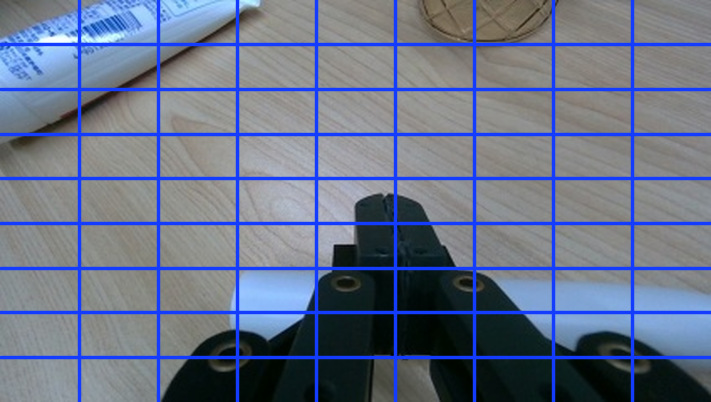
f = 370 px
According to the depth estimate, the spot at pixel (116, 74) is 18.6cm from the camera.
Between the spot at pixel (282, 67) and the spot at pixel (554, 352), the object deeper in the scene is the spot at pixel (282, 67).
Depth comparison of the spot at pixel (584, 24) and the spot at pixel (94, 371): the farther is the spot at pixel (584, 24).
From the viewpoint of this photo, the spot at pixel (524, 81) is 16.8cm away.
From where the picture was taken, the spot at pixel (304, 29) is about 20.3cm away.
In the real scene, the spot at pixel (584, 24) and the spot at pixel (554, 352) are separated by 18.9cm, point to point.
